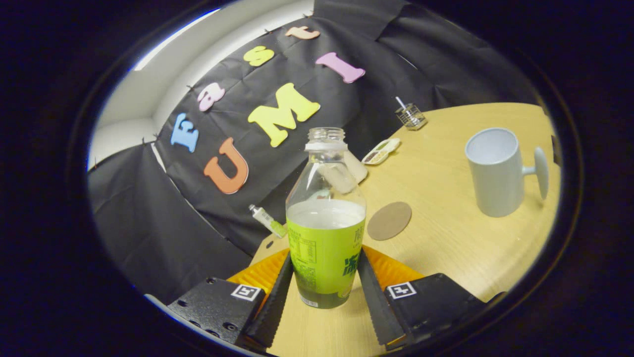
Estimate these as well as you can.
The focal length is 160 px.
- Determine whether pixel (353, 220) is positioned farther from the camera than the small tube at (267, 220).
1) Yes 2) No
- 2
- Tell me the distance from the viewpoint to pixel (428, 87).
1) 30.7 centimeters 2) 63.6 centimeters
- 2
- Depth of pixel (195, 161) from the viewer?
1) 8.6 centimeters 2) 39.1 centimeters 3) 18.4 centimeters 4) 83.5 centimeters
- 4
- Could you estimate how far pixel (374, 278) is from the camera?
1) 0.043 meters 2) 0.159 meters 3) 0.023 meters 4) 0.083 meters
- 4
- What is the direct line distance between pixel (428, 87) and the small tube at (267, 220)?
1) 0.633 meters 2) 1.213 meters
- 2
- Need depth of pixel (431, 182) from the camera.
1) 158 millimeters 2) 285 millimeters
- 2
